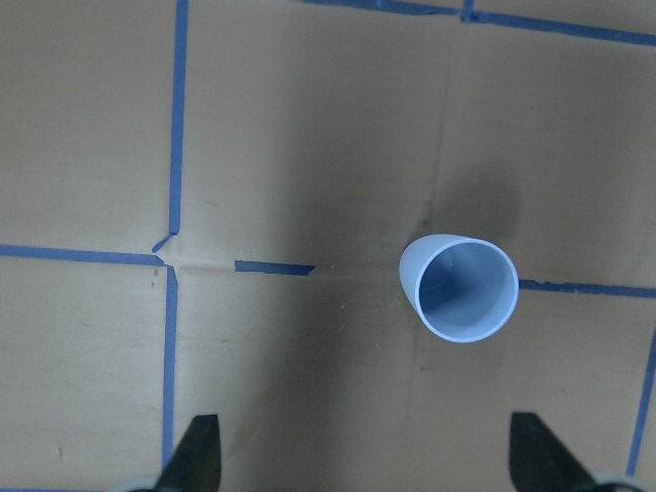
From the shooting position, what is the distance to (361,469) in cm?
48.2

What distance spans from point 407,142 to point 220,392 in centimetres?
29.5

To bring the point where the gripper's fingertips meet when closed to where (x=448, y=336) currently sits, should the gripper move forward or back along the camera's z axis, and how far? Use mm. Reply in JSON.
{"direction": "forward", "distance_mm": 194}

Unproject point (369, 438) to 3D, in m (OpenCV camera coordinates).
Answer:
(0.037, 0.194, 0.477)

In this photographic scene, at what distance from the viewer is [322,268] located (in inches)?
17.57

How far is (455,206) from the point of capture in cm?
44.6

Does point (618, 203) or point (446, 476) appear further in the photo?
point (446, 476)

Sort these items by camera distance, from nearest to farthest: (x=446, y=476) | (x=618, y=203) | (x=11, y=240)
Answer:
(x=11, y=240) < (x=618, y=203) < (x=446, y=476)

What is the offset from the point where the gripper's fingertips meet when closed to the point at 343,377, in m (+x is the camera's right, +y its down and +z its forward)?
(-0.001, 0.071, 0.304)

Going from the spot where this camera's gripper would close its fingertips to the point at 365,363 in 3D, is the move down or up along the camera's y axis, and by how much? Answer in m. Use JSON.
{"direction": "down", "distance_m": 0.057}

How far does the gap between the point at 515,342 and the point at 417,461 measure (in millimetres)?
157

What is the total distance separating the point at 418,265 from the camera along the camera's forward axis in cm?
35.7

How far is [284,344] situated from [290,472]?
0.134m

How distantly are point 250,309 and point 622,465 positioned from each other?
0.429 meters

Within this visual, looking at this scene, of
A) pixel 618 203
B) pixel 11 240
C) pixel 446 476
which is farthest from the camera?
pixel 446 476

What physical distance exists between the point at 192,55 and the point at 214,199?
124mm

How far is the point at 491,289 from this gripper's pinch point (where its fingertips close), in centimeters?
25.6

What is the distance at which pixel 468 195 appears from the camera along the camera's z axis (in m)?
0.445

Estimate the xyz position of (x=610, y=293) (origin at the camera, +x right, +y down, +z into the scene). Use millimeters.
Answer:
(277, 48, 472)

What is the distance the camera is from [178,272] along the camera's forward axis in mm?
437

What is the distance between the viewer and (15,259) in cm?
42.4

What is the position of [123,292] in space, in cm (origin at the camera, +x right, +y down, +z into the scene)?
(-19.2, 4.3, 43.6)

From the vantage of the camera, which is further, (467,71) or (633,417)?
(633,417)

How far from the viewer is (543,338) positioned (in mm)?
474

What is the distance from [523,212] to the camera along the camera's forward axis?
0.452 metres

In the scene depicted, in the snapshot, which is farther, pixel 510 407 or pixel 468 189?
pixel 510 407

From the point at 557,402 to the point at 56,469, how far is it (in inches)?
19.77
